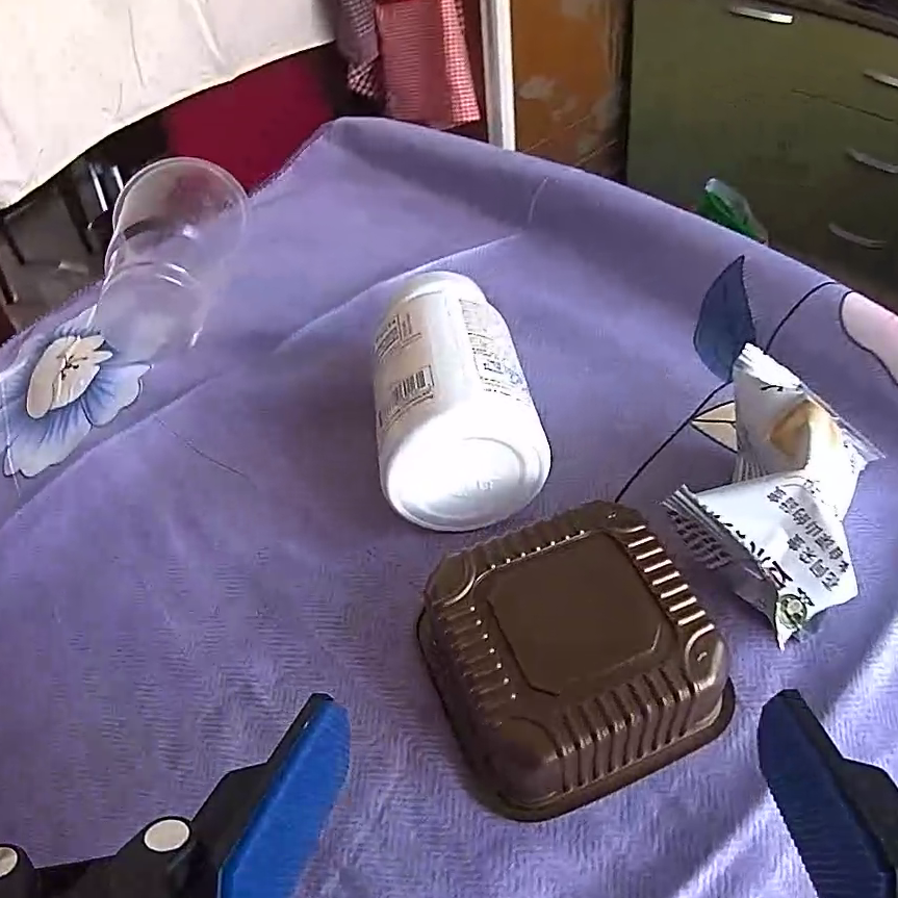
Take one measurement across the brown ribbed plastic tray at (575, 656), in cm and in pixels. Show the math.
Physical size ≈ 6.5 cm
Opposite edges: (523, 527), (629, 785)
Apparent size = √((629 - 523)² + (785 - 527)²) = 279 px
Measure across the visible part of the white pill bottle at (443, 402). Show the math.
Physical size ≈ 4.4 cm
Opposite edges: (376, 426), (524, 374)
Apparent size = √((524 - 376)² + (426 - 374)²) = 157 px
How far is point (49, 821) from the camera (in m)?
0.130
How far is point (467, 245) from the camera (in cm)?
28.2
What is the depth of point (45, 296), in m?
1.960
